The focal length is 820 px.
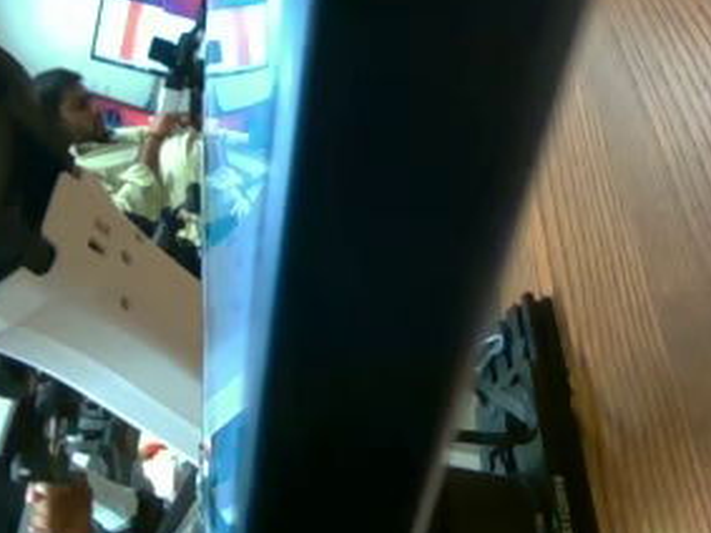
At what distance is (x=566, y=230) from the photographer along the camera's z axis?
1.775ft

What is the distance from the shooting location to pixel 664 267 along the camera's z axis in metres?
0.445

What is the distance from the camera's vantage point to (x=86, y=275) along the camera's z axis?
11.23 inches

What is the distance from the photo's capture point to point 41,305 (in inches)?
11.02

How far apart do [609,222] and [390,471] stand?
18.46 inches

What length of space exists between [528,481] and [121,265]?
0.272 m

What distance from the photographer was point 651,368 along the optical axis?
0.437 metres

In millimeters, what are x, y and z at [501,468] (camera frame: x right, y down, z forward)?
(82, 114, 482)

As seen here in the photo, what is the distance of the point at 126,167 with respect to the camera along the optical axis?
1.953 meters

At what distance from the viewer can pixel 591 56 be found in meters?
0.558

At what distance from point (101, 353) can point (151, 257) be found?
1.65 inches

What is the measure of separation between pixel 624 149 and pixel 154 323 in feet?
1.045

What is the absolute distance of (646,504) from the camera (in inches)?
16.46

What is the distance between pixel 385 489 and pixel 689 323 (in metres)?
0.396

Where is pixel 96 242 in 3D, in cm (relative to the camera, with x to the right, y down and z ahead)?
(-9.5, -0.9, 29.3)

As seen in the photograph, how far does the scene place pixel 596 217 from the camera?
0.511 meters

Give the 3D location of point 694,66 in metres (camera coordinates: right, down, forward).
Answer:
(0.184, -0.110, 0.456)
